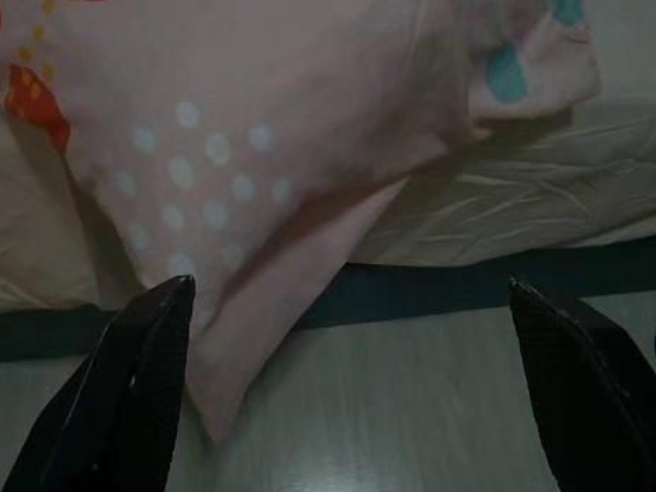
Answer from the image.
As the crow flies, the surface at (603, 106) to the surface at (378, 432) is fifty centimetres.
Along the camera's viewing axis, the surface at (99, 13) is twenty-eight centimetres out.
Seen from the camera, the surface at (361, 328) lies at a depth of eighty-five centimetres.
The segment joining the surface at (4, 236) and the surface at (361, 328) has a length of fifty-two centimetres.
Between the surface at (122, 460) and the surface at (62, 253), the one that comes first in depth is the surface at (122, 460).
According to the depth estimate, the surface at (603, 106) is fifty centimetres from the camera.
